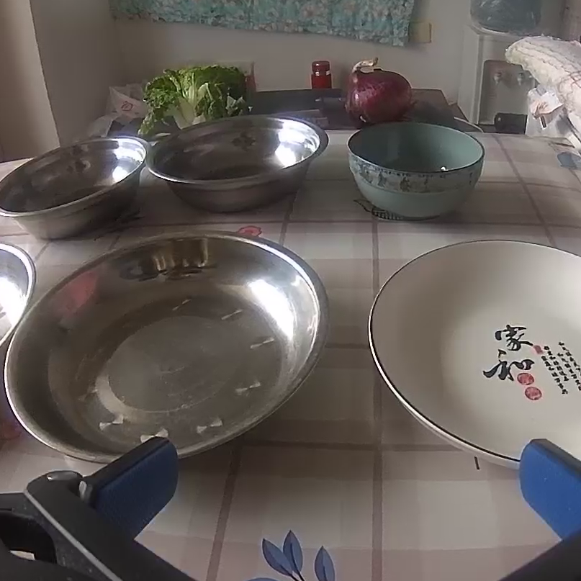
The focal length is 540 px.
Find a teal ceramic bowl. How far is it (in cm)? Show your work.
Location: (433, 176)
Endpoints: (350, 167), (480, 174)
Size in pixels = √((480 − 350)² + (174 − 167)²) = 130 px
Physical size ≈ 10.5 cm
Depth = focal length × physical size / size in pixels = 540 × 10.5 / 130 = 43.6 cm
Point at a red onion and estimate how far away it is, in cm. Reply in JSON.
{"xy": [376, 95], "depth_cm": 70.7}
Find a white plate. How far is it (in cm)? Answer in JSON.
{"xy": [505, 345], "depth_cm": 31.7}
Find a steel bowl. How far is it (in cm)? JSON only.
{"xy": [185, 338], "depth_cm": 33.7}
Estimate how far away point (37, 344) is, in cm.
29.9
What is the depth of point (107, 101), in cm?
193.6
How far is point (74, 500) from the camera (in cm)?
7.7
